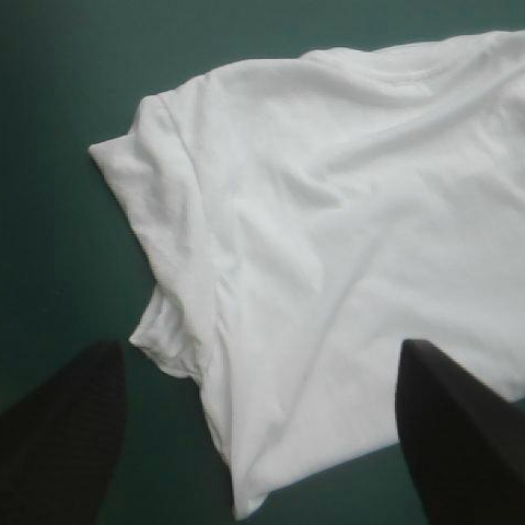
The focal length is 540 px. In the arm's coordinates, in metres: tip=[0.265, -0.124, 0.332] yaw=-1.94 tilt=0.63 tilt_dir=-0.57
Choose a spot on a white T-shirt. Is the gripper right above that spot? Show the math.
White T-shirt: at (331, 205)
Spot straight below the gripper: (212, 377)
Offset right in the image ≈ 0.089 m
Offset up in the image ≈ 0.121 m
Image right, in the arm's axes = (cos(yaw), sin(yaw)) = (cos(-1.94), sin(-1.94)) = (-0.361, -0.933)
Image up, in the arm's axes = (-sin(yaw), cos(yaw)) = (0.933, -0.361)
Move = offset right × image right + offset up × image up = 0.089 × (-0.361, -0.933) + 0.121 × (0.933, -0.361) = (0.081, -0.127) m
Target = tip + move = (0.265, -0.124) + (0.081, -0.127) = (0.346, -0.251) m
Length of the move = √(0.081² + (-0.127)²) = 0.151 m
Lined up (within 0.02 m)? 0.151 ≥ 0.02, so no
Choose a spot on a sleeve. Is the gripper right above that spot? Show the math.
Sleeve: at (147, 166)
Spot straight below the gripper: (212, 377)
Offset right in the image ≈ -0.045 m
Offset up in the image ≈ 0.144 m
Image right, in the arm's axes = (cos(yaw), sin(yaw)) = (cos(-1.94), sin(-1.94)) = (-0.361, -0.933)
Image up, in the arm's axes = (-sin(yaw), cos(yaw)) = (0.933, -0.361)
Move = offset right × image right + offset up × image up = -0.045 × (-0.361, -0.933) + 0.144 × (0.933, -0.361) = (0.151, -0.010) m
Target = tip + move = (0.265, -0.124) + (0.151, -0.010) = (0.416, -0.134) m
Length of the move = √(0.151² + (-0.010)²) = 0.151 m
Lined up (within 0.02 m)? 0.151 ≥ 0.02, so no
